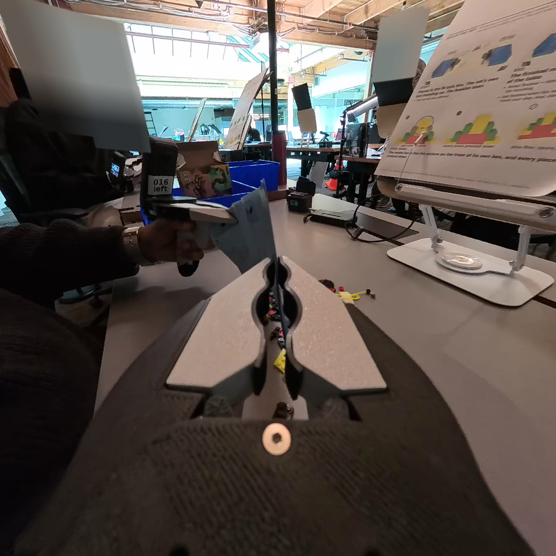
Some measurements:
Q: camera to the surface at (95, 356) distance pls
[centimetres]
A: Estimated at 28.6 centimetres.
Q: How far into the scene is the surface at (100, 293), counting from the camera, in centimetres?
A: 164.3 centimetres or so.
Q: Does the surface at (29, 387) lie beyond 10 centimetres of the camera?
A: yes
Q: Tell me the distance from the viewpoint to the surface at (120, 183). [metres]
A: That's 1.000 metres.
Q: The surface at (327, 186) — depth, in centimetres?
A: Estimated at 384.5 centimetres.
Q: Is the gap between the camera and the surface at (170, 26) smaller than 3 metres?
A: no
